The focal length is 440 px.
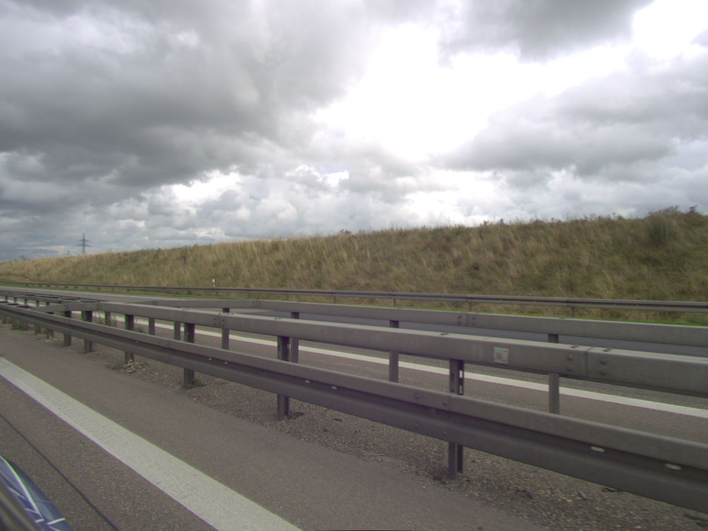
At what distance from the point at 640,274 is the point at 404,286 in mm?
13772

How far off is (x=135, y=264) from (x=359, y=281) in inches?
1919

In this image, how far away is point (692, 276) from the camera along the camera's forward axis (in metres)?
20.7

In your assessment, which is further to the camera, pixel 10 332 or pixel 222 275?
pixel 222 275

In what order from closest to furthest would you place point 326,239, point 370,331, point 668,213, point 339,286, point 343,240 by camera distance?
point 370,331 < point 668,213 < point 339,286 < point 343,240 < point 326,239

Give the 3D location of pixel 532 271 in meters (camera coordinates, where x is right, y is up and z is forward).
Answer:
(10.65, -0.31, 25.95)

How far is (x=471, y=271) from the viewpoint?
28710 millimetres

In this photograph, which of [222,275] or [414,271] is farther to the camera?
[222,275]

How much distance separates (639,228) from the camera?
25653mm

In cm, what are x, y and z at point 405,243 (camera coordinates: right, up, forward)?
(418, 171, 3551)

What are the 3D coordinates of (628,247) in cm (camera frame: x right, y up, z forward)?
(1549, 98, 2440)

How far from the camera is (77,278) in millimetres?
76407

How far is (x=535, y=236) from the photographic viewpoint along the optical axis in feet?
95.8

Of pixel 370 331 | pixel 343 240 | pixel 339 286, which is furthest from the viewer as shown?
pixel 343 240

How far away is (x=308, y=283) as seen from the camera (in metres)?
36.8

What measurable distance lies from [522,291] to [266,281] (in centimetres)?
2385

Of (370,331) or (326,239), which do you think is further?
(326,239)

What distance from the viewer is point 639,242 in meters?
24.5

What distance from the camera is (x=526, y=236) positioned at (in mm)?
29587

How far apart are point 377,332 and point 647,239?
68.0 feet

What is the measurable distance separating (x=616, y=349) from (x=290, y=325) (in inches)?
471

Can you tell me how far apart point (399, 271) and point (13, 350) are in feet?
82.7

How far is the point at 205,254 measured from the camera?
57.3 m
